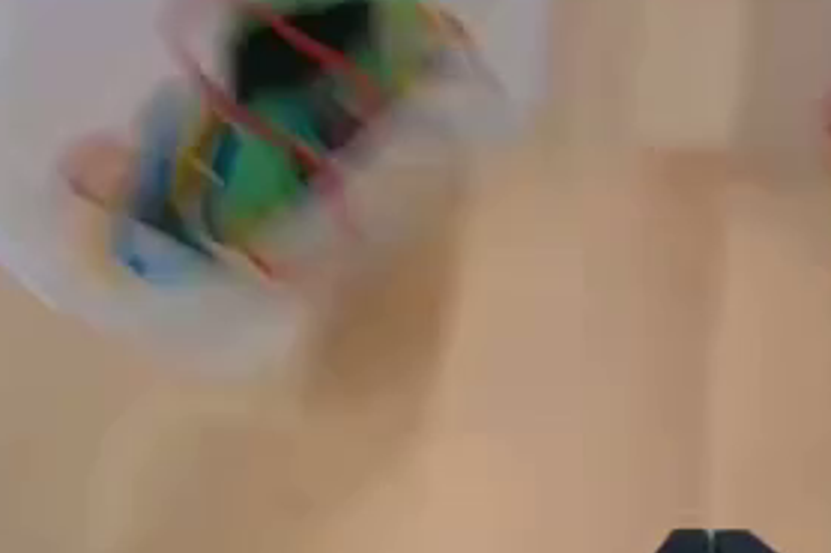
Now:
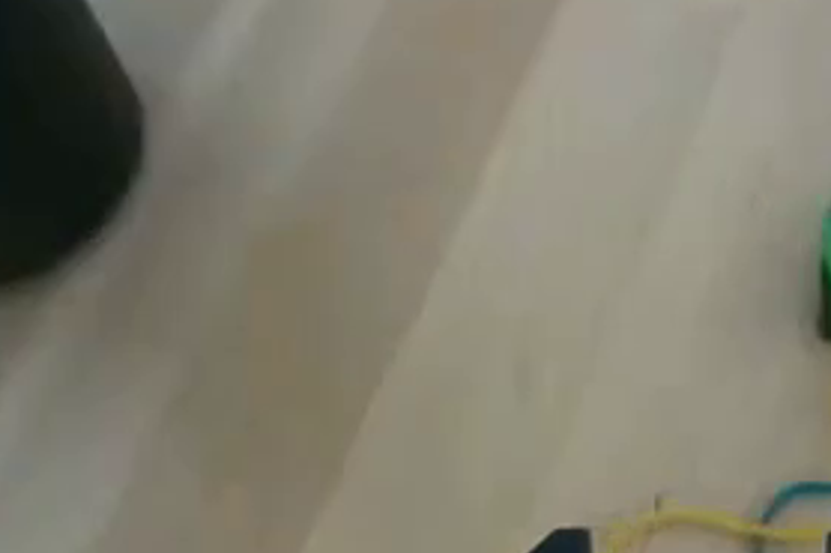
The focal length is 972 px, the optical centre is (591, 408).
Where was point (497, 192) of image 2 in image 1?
out of view
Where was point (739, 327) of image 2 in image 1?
out of view
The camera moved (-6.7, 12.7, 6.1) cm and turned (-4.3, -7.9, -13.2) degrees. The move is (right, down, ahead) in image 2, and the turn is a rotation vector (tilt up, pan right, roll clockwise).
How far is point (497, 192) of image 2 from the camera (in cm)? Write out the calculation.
In image 1: out of view, so can't triangulate
Depth ≈ 24.7 cm
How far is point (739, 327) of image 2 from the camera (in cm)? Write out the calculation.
In image 1: out of view, so can't triangulate
Depth ≈ 23.0 cm
